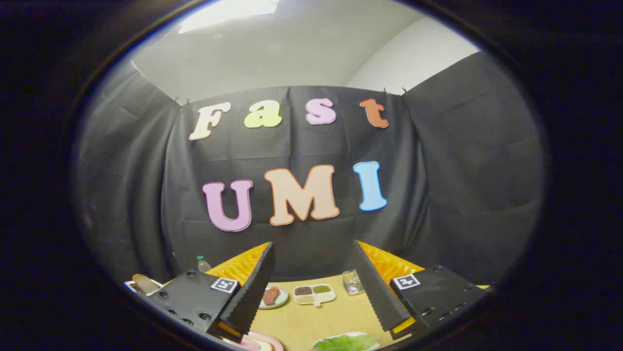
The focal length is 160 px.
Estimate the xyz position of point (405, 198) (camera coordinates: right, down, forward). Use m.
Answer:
(0.515, 0.111, 0.813)

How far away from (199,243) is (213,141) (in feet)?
2.133

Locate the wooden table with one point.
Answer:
(311, 317)

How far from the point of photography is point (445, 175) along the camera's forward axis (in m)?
0.678

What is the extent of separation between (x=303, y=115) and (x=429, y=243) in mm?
1180

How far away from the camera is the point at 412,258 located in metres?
0.812

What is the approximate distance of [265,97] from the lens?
0.821m

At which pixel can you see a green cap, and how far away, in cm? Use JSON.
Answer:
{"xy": [200, 258], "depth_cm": 45.0}

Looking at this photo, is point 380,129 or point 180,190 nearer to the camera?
point 180,190

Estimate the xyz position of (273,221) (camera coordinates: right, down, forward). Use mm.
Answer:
(-205, 222, 740)

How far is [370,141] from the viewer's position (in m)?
0.871

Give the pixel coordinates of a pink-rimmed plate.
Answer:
(260, 341)

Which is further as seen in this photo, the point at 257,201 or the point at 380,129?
the point at 380,129

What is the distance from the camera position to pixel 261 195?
0.751 metres

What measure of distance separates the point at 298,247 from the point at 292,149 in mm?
572

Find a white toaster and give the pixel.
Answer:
[132, 286]

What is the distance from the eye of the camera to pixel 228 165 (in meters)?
0.737

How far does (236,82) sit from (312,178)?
2.006 meters

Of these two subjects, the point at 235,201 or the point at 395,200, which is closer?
the point at 235,201

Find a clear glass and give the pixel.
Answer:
[353,282]

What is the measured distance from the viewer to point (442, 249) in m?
0.636

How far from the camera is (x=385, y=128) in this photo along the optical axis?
0.898 meters
